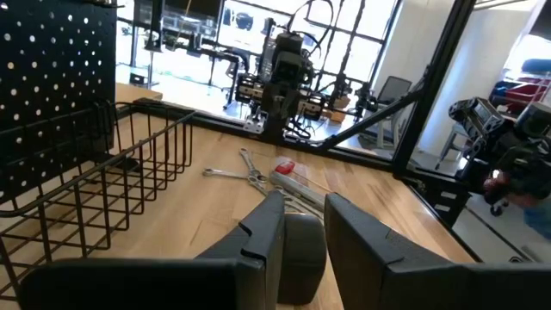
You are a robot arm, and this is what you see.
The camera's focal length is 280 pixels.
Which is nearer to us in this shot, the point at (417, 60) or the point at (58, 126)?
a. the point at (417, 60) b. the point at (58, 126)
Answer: b
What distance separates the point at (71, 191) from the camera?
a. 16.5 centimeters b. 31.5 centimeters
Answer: b
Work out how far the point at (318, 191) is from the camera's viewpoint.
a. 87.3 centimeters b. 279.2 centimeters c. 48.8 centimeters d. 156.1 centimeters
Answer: c
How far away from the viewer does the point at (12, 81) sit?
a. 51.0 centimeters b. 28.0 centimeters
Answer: b
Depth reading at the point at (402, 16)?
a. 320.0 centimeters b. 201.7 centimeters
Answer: a
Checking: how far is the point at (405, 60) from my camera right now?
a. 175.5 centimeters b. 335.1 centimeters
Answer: b
